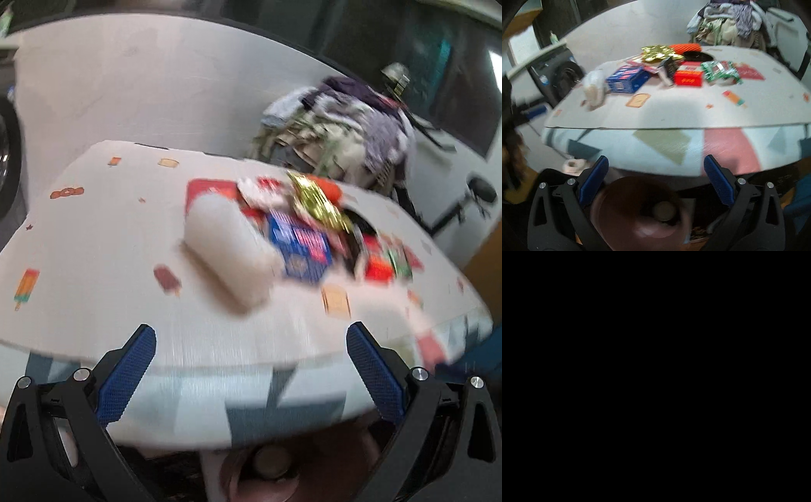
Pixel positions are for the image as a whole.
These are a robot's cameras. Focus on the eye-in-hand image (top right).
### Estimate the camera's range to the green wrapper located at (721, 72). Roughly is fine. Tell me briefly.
202 mm from the camera.

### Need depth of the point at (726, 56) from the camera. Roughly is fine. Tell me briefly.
324 mm.

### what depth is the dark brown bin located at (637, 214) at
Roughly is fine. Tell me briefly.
367 mm, roughly.

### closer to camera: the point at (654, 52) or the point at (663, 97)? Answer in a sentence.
The closer one is the point at (663, 97).

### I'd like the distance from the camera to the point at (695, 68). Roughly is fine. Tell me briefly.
Roughly 233 mm.

